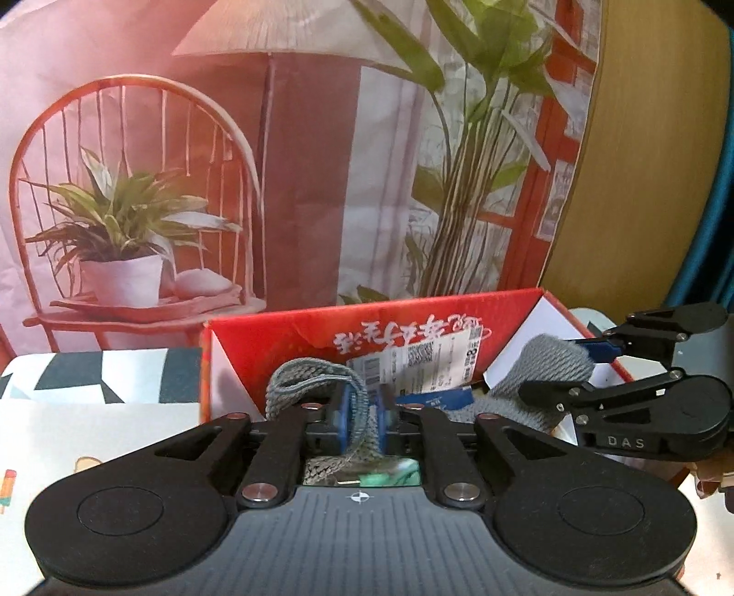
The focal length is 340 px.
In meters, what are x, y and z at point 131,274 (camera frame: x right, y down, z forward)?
(-0.323, -0.046, 0.406)

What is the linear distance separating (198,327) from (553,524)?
0.527m

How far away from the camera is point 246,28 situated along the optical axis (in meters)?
0.264

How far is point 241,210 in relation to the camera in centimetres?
40.3

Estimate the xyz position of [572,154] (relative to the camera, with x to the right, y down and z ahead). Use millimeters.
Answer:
(346, -249, 440)

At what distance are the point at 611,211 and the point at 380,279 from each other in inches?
17.21

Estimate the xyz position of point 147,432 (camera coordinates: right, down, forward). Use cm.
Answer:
(-19.8, 11.6, 26.0)

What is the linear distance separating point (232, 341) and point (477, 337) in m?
0.206

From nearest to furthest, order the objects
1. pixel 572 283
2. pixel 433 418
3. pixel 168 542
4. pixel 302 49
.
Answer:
pixel 168 542 → pixel 433 418 → pixel 302 49 → pixel 572 283

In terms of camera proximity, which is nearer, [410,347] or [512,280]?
[410,347]

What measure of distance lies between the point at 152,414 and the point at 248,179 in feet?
0.942

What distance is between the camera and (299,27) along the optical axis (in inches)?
10.99

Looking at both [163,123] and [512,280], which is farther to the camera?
[512,280]

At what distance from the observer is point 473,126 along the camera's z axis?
15.57 inches

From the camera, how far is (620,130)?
38.6 cm

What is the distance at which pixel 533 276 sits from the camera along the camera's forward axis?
581 mm

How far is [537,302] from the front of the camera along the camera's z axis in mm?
300

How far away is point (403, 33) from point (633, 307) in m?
0.635

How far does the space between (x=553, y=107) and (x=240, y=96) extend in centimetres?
43.1

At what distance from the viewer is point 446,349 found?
29.0 centimetres

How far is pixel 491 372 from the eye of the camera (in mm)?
325

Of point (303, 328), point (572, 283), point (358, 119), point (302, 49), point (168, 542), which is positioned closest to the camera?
point (168, 542)
